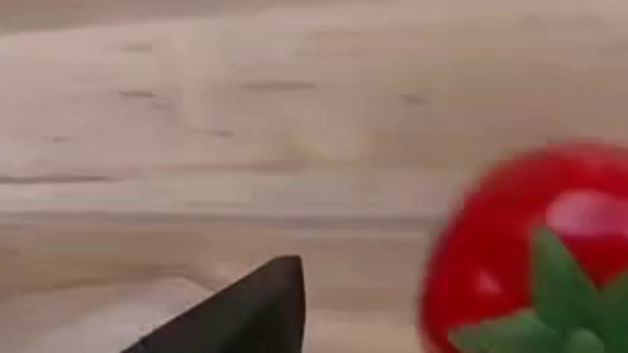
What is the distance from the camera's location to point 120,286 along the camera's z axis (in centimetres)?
22.6

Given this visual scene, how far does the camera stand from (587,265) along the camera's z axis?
12.1 cm

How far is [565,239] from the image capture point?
0.123 meters

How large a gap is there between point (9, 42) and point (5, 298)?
87 millimetres

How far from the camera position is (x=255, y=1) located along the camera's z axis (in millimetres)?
186

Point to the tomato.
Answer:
[581,310]

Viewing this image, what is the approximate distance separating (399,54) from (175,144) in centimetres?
7.4

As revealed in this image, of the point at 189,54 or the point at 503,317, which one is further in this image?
the point at 189,54

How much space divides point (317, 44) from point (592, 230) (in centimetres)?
9.2

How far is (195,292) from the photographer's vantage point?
8.48 inches

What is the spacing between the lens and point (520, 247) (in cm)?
12.7

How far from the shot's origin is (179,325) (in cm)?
8.4

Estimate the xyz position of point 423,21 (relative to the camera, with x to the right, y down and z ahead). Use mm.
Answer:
(29, -40, 169)

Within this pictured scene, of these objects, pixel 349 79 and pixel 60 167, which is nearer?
pixel 349 79

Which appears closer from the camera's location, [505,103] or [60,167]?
[505,103]

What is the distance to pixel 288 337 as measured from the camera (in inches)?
3.83

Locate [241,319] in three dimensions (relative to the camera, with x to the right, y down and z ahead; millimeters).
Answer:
(-8, 17, 83)

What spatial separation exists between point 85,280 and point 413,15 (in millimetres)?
138
